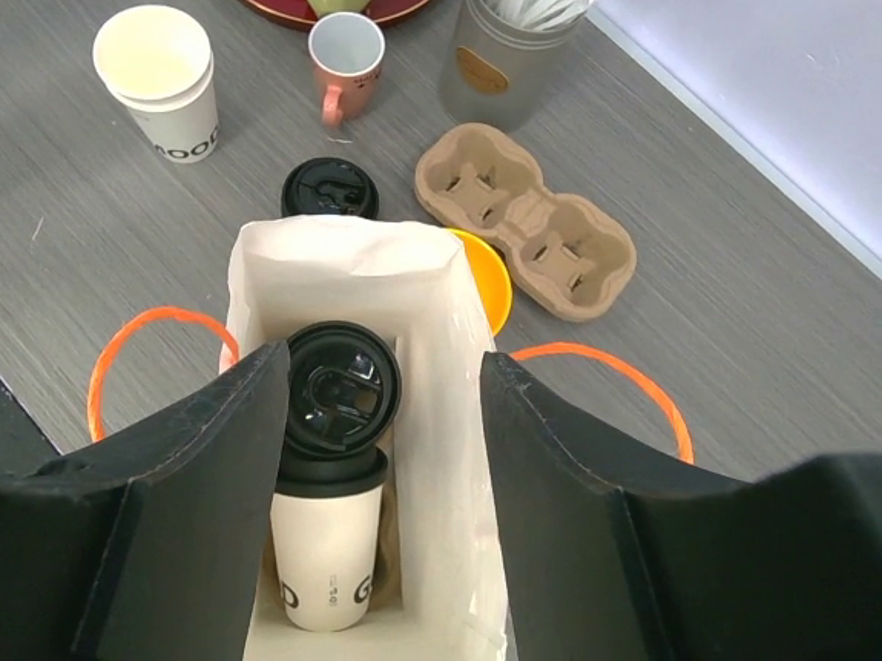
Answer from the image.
<question>To avoid the yellow bowl @ (491, 276), does the gripper go right or left?</question>
<answer>left</answer>
<question>Pick the one closer to the gripper's fingertips: the white paper bag @ (393, 278) or the black lid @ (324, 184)?</question>
<answer>white paper bag</answer>
<question>compared to the yellow bowl @ (491, 276), is the white paper bag @ (393, 278) closer to or farther from the camera?</question>
<answer>closer</answer>
